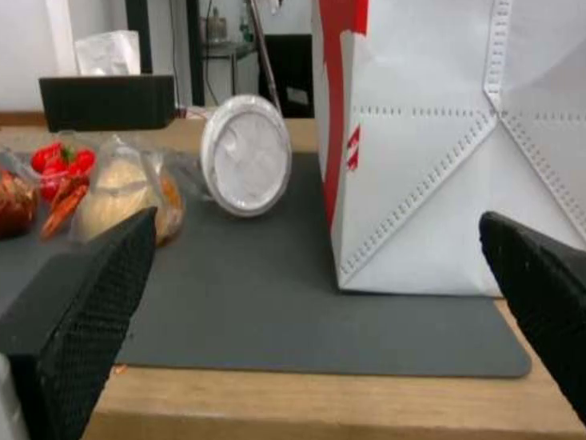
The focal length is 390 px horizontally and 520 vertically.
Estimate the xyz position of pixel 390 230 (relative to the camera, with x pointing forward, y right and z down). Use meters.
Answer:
(0.262, 0.065, 0.005)

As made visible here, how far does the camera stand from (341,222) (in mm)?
267

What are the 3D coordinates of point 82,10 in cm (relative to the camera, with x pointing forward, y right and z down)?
(85.0, -48.4, -36.1)

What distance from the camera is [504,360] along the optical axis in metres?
0.225

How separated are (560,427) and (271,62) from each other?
2.674 metres

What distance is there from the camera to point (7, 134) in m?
0.729

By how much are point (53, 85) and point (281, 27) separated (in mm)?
2131

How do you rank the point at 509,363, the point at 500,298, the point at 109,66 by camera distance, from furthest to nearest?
the point at 109,66, the point at 500,298, the point at 509,363

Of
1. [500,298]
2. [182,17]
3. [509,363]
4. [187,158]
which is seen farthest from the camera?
[182,17]

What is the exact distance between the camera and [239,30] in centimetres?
259.5

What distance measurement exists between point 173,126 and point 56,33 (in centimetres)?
29.5

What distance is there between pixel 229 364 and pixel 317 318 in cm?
6.4

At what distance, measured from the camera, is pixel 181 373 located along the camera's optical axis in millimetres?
220

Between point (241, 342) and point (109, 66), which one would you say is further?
point (109, 66)

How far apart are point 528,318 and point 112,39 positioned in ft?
2.713

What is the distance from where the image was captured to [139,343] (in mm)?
238

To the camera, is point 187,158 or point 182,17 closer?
point 187,158

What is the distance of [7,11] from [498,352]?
945 millimetres

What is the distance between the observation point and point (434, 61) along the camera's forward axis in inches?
9.40

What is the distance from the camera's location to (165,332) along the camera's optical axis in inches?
9.70

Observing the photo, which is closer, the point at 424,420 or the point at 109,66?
the point at 424,420

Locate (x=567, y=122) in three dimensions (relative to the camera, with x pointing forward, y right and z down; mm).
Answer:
(246, 175, -47)

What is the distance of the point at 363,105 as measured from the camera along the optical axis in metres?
0.242
